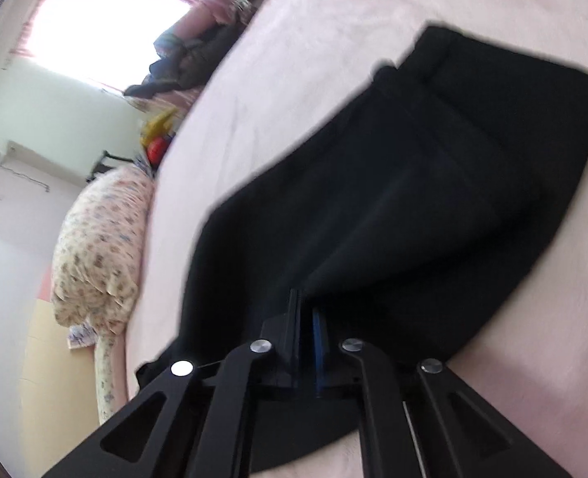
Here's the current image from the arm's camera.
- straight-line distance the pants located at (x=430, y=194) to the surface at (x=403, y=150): 0.036 meters.
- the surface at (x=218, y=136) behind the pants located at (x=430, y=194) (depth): 0.360 meters.
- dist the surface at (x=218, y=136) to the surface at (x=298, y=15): 0.311 meters.
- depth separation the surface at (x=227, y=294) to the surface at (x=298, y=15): 0.174 meters.
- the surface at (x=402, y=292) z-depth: 0.112 meters.
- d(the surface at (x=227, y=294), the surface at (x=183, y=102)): 2.301 meters.
